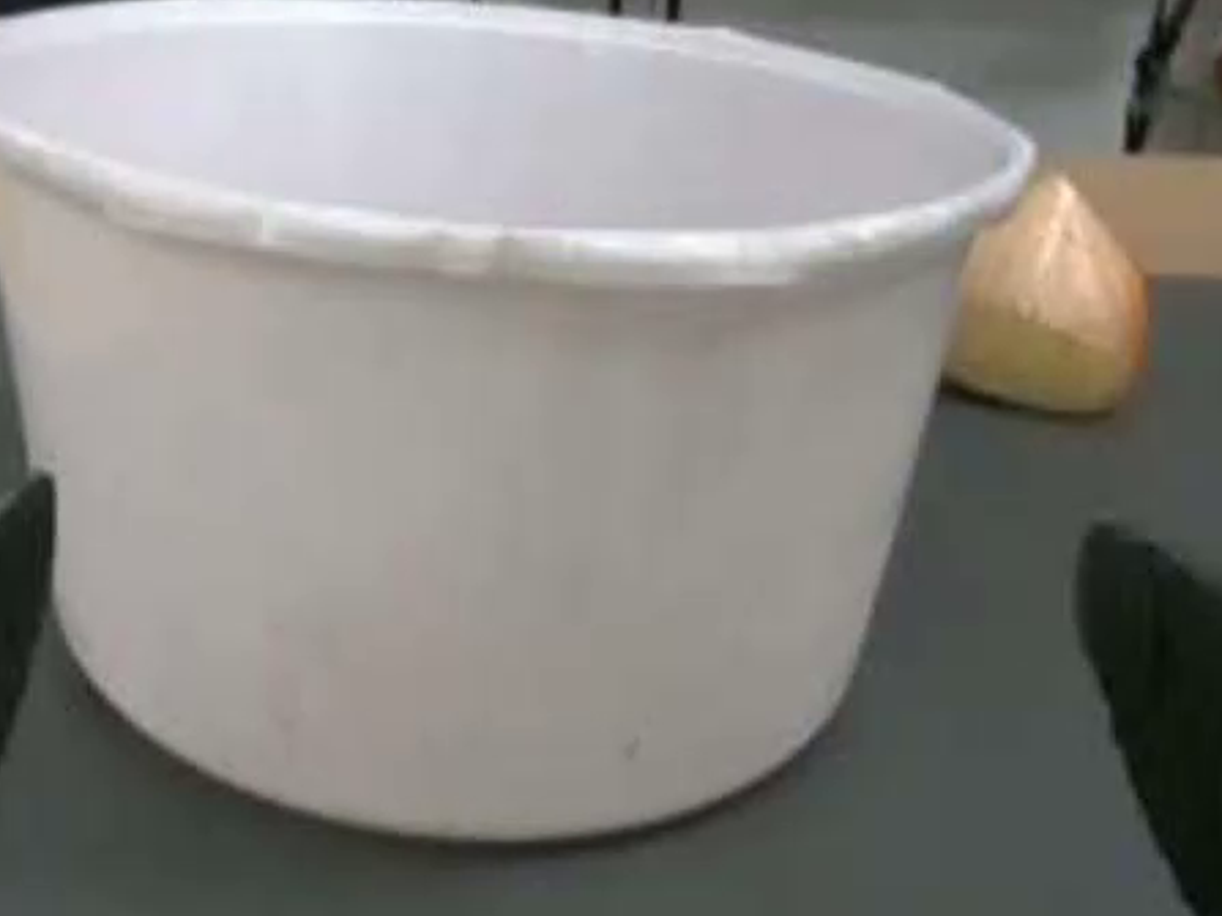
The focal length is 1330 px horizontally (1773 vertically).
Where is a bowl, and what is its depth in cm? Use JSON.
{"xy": [460, 397], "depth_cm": 22.1}
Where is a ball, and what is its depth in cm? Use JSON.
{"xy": [1048, 324], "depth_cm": 44.7}
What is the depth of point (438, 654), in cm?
24.4
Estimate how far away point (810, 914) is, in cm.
25.0
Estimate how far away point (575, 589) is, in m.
0.240
